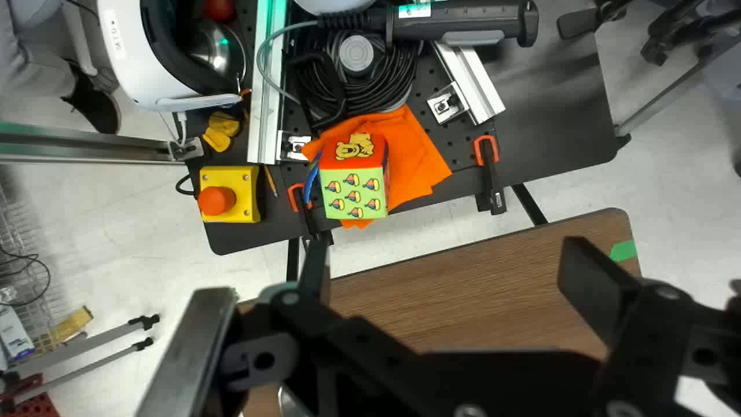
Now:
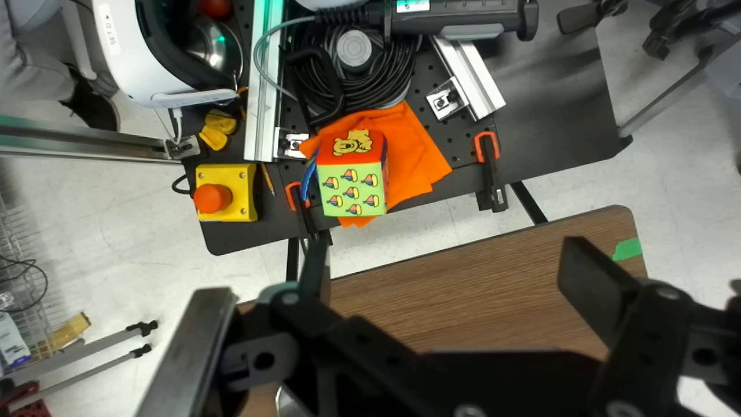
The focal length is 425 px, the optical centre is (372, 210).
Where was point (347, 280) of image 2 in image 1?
[347, 279]
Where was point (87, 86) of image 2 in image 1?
[88, 82]
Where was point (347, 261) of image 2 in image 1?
[346, 256]
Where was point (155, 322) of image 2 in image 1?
[157, 316]
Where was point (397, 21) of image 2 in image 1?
[399, 27]
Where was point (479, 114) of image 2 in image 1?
[479, 119]
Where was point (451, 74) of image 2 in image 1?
[452, 79]
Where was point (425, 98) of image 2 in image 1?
[426, 102]
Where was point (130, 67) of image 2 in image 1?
[135, 73]
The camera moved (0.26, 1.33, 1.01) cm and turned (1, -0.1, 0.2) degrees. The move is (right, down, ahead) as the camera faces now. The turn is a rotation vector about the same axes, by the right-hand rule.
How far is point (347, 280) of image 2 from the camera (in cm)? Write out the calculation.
In image 1: (347, 279)
Lens distortion: small
With the camera's turn undone = (347, 279) rotated by (-1, 0.1, -0.2) degrees = (348, 287)
Disparity in y = 287 - 280 = 7 px, too small to triangulate
Depth by eye: about 63.1 cm
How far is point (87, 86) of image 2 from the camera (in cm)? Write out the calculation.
In image 1: (88, 82)
Lens distortion: small
With the camera's turn undone = (88, 82) rotated by (-1, 0.1, -0.2) degrees = (90, 91)
Disparity in y = 91 - 86 = 5 px, too small to triangulate
Depth by eye: about 130.0 cm
